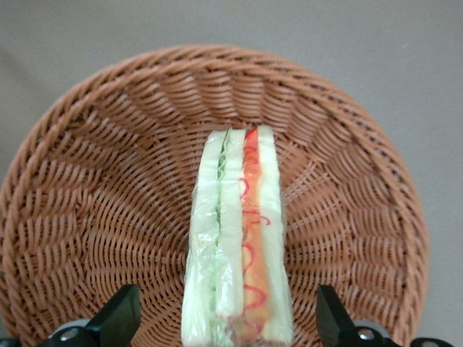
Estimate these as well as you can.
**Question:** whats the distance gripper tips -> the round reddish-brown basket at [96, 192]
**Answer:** 147 millimetres

